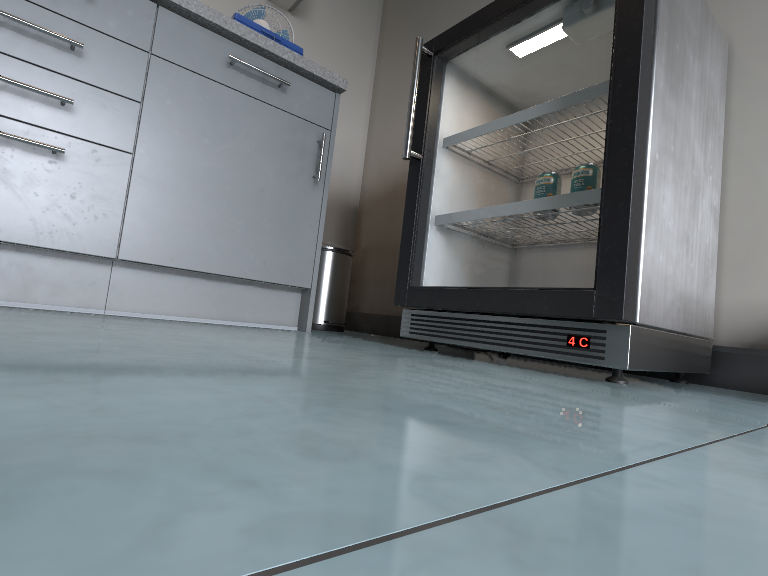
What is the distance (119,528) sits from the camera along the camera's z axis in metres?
0.120

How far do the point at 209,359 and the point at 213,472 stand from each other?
356 millimetres

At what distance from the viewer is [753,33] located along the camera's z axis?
1.075m

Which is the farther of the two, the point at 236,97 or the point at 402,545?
the point at 236,97

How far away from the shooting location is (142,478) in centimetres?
15.5

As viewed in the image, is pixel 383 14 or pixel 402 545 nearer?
pixel 402 545

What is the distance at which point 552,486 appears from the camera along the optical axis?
196mm

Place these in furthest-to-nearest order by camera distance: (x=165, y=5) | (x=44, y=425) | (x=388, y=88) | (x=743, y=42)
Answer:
(x=388, y=88), (x=165, y=5), (x=743, y=42), (x=44, y=425)

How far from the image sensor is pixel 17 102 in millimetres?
1010

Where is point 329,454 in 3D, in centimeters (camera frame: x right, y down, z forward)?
(-2.6, 7.9, 20.5)

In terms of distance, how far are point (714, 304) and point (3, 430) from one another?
1.301 meters

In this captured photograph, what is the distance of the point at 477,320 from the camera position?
1.003m

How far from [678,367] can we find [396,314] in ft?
3.986

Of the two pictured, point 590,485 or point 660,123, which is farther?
point 660,123

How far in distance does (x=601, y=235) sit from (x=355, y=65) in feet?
6.474

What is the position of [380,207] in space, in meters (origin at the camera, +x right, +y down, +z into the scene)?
(-0.018, -0.408, 2.186)

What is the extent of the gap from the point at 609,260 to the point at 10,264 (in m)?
1.343

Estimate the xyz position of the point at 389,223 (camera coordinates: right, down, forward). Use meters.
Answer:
(0.027, -0.316, 2.110)

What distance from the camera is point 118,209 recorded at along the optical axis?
114.0 centimetres

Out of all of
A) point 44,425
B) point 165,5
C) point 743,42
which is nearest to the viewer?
point 44,425

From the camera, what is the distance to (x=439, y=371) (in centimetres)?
65.8

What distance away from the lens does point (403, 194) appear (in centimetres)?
205.7

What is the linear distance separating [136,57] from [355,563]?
4.655ft
